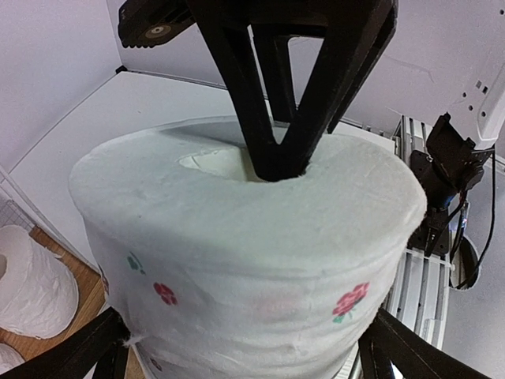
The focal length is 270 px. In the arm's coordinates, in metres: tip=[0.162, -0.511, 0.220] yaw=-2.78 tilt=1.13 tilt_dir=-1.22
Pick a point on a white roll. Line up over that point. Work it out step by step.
White roll: pixel (39, 292)
Spot straight below the gripper: (244, 324)
Error right in the picture ≈ -0.211 m
Error up in the picture ≈ 0.026 m
Picture right, in the arm's axes = (cos(yaw), sin(yaw)) = (cos(-2.78), sin(-2.78)) = (-0.935, -0.354)
Picture up, in the arm's axes = (-sin(yaw), cos(yaw)) = (0.354, -0.935)
Move = error right * picture right + error up * picture up = -0.211 * (-0.935, -0.354) + 0.026 * (0.354, -0.935) = (0.206, 0.050) m
Target = tip + move = (0.162, -0.511) + (0.206, 0.050) = (0.368, -0.461) m
Distance to move = sqrt(0.206^2 + 0.050^2) = 0.212 m
Lined up before moving (within 0.02 m)? 0.212 >= 0.02, so no
